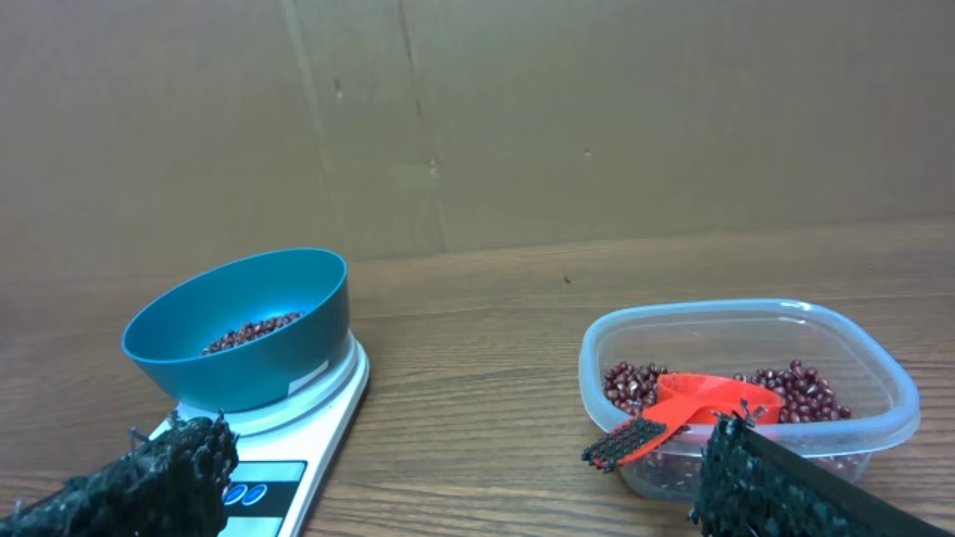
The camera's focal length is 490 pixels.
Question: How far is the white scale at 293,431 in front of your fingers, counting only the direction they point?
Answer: 7.5 inches.

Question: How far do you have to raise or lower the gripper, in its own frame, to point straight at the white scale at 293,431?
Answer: 7.1 inches down.

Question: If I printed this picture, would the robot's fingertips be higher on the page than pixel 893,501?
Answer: Yes.

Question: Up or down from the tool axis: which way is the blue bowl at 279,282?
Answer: Down.

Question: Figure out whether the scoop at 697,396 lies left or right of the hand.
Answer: Right.

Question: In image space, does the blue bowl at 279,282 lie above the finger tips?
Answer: Yes.

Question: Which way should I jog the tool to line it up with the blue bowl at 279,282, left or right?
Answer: Left.

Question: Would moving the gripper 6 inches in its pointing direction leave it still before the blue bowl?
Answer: Yes.

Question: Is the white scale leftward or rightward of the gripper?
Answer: Left.

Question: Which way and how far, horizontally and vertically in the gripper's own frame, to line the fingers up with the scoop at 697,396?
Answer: 4.8 inches right and 4.1 inches down.

